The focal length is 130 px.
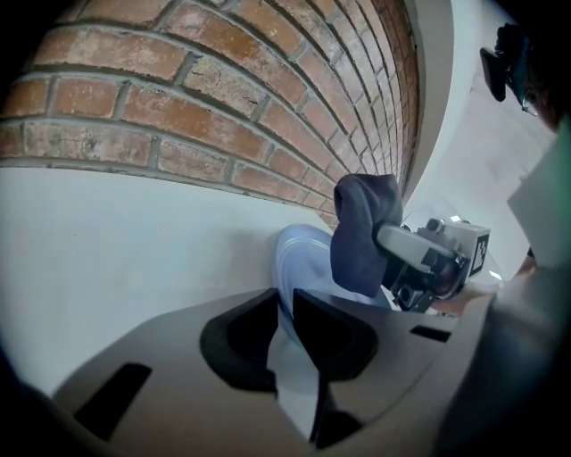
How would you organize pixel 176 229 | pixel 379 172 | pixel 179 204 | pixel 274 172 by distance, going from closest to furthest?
1. pixel 176 229
2. pixel 179 204
3. pixel 274 172
4. pixel 379 172

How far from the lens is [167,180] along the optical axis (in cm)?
16.7

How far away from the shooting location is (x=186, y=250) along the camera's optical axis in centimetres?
12.8

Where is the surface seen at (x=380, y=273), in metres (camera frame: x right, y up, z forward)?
(0.114, -0.056, 0.137)

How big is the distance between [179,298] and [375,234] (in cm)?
19.9

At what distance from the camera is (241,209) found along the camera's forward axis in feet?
0.79

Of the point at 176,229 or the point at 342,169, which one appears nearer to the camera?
the point at 176,229

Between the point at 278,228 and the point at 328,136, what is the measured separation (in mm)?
247

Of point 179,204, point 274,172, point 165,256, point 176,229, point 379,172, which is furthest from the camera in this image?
point 379,172

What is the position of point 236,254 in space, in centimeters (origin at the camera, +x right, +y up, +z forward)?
(-6.4, -3.8, 17.0)

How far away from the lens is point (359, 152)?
38.6 centimetres

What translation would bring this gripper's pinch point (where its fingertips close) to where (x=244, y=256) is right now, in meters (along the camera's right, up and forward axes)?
(-0.063, 0.013, 0.065)

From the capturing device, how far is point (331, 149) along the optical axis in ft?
1.03

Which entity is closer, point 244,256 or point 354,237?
point 354,237

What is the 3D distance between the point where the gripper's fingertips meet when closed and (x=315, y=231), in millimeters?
145

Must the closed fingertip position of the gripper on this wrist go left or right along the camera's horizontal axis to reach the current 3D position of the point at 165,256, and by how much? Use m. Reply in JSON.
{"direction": "left", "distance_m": 0.128}

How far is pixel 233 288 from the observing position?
13.5 cm

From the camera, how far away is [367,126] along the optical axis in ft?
1.02

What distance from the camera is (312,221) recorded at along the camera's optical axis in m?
0.42

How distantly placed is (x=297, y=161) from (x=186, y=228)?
0.26 metres

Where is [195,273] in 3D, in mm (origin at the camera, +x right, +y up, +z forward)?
(-92, -49, 120)

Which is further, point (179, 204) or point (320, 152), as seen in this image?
point (320, 152)

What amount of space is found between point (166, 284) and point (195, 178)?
173 millimetres

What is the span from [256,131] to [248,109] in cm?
3.9

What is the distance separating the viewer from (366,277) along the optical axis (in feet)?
0.45
